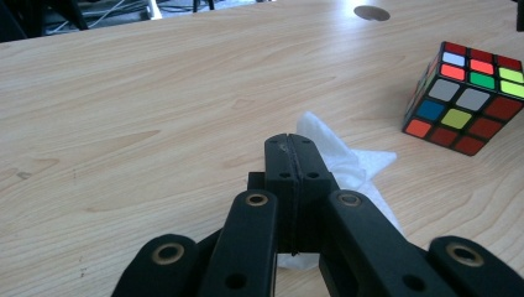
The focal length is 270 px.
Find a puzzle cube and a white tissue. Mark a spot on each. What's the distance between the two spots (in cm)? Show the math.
Puzzle cube: pixel (466, 102), depth ≈ 18.3 cm
White tissue: pixel (354, 165), depth ≈ 16.9 cm
Gap in the image plane ≈ 9.3 cm
Depth gap = 18.3 - 16.9 = 1.4 cm
Total distance = sqrt(gap in the image plane^2 + depth gap^2) = sqrt(9.3^2 + 1.4^2) = 9.4 cm
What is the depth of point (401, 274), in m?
0.049
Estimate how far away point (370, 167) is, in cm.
18.6
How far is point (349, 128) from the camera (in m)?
0.226
